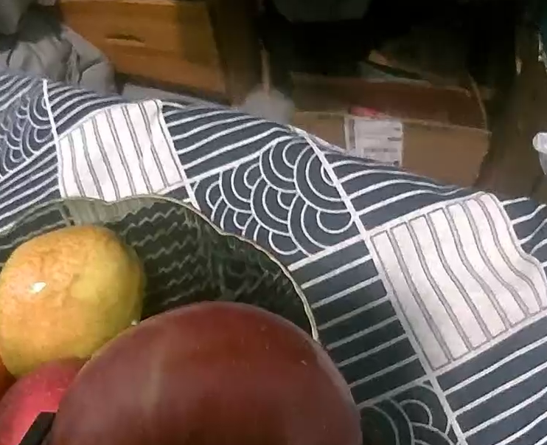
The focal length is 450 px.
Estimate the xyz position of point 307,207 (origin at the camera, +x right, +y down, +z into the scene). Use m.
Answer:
(0.017, -0.008, 0.228)

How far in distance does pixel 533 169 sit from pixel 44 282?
419 millimetres

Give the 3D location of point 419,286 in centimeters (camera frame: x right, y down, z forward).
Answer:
(6.8, 2.7, 20.1)

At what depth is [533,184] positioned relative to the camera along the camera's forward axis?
1.296 feet

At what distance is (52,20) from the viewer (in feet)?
2.383

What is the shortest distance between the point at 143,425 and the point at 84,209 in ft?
0.544

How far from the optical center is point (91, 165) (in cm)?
26.1

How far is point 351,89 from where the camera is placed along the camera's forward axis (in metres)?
0.640

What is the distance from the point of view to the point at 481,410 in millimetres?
168

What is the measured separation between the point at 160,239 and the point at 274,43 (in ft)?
1.941

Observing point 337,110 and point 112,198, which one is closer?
point 112,198

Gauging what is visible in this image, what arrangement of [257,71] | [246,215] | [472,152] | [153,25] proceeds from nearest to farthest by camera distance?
[246,215] → [472,152] → [153,25] → [257,71]

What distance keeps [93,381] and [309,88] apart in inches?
25.07

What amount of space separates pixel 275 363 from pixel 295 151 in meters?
0.176

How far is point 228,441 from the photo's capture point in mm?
73

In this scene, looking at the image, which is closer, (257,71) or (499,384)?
(499,384)

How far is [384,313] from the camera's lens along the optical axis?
0.660ft

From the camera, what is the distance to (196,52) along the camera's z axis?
2.348 ft

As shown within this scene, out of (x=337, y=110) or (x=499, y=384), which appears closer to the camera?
(x=499, y=384)

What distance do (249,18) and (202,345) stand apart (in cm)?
72.3

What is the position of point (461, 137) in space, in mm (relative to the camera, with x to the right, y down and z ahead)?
(246, -118, 556)

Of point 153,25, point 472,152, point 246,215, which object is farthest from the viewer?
point 153,25

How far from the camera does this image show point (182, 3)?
25.23 inches
